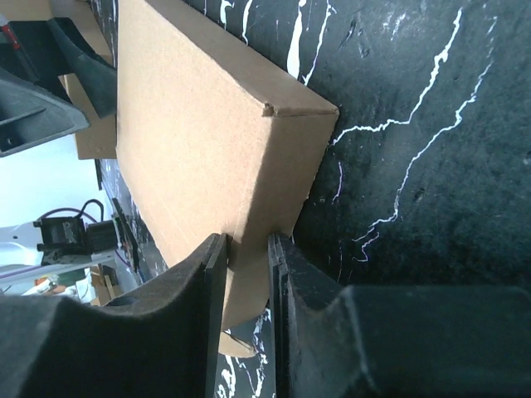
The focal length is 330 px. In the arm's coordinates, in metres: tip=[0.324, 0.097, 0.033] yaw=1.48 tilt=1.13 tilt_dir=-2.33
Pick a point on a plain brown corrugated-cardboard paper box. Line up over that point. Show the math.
Plain brown corrugated-cardboard paper box: pixel (224, 137)
Going straight down, the gripper lands at: (286, 230)
Offset right in the picture: about 0.001 m
Offset up in the picture: about 0.046 m
Picture right, in the arm's axes = (cos(yaw), sin(yaw)) = (cos(1.48), sin(1.48)) = (0.091, 0.996)
Picture up, in the arm's axes = (-sin(yaw), cos(yaw)) = (-0.996, 0.091)
Move = offset right * picture right + offset up * picture up = 0.001 * (0.091, 0.996) + 0.046 * (-0.996, 0.091) = (-0.046, 0.005) m
New position = tip + move = (0.324, 0.097) + (-0.046, 0.005) = (0.278, 0.102) m
Length of the move = sqrt((-0.046)^2 + 0.005^2) = 0.046 m
Lined up already (within 0.02 m)? 0.046 >= 0.02, so no
